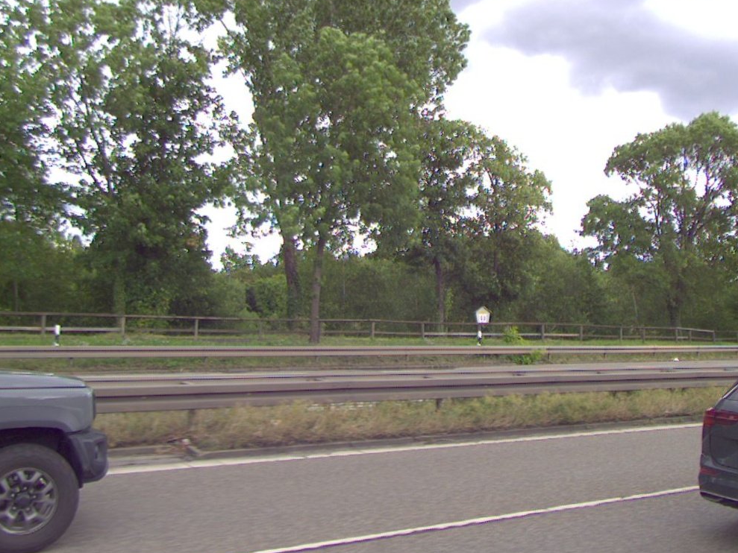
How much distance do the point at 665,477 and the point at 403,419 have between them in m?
5.76

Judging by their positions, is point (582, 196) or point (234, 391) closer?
point (234, 391)

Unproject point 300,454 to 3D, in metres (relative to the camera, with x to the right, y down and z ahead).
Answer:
(-0.79, 1.96, 8.25)

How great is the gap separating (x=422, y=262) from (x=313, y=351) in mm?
17676

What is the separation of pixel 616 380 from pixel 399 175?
579 inches

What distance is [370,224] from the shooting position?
115 feet

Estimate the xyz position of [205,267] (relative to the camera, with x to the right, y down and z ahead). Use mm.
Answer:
(-7695, -363, 34536)

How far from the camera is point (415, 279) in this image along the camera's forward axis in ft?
155

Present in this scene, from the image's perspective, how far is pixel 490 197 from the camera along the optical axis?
39.9m

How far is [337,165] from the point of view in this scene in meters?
25.1

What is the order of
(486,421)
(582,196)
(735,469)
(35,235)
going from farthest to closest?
(582,196), (35,235), (486,421), (735,469)

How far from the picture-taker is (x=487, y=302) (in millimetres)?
40248

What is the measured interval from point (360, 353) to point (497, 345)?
6827 millimetres

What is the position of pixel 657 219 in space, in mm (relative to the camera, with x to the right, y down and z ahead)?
(19057, -3574, 49032)

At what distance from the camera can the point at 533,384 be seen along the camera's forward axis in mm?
12079

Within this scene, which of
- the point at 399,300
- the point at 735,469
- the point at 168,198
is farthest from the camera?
the point at 399,300

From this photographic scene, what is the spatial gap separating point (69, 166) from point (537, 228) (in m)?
22.6

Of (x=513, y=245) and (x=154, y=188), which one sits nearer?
(x=154, y=188)

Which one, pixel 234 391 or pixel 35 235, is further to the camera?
pixel 35 235

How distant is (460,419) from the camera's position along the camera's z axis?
10431 mm

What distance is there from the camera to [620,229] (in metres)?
48.1

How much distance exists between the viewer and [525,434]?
1013 cm

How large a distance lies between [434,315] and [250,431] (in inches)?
1180
